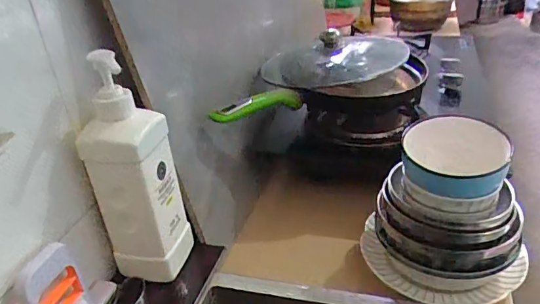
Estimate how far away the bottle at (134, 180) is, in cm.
54.4
